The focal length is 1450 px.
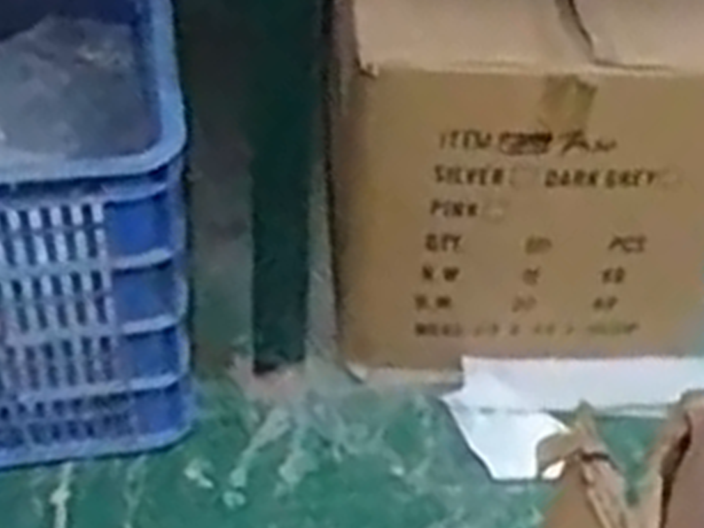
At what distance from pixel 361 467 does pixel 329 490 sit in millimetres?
38

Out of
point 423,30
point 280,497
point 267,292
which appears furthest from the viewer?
point 267,292

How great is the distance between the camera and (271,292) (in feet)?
4.982

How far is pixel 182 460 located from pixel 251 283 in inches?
8.69

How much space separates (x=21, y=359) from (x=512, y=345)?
487mm

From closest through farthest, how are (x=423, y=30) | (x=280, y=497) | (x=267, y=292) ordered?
(x=423, y=30) < (x=280, y=497) < (x=267, y=292)

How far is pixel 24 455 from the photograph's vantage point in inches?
53.47

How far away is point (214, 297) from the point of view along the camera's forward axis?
1.520 metres

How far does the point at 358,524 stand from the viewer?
1345 mm

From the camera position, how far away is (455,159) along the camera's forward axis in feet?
4.139

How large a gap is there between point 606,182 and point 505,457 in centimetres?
30.3

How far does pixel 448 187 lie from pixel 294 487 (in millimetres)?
326

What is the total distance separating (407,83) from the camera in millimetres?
1204

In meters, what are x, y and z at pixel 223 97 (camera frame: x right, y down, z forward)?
(-0.124, -0.161, 1.397)

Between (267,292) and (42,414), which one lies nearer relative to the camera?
(42,414)

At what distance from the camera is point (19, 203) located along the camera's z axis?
3.671ft

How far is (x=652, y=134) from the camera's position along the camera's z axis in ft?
4.125

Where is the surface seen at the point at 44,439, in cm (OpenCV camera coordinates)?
(-28.5, 16.2, 135.1)

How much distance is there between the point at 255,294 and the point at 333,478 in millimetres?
233

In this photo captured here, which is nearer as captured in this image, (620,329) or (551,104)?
(551,104)

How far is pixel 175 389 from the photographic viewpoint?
1.364 metres

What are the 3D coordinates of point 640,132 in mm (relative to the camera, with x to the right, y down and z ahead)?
(251, -115, 1256)

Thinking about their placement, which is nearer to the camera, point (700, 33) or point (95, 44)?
point (700, 33)
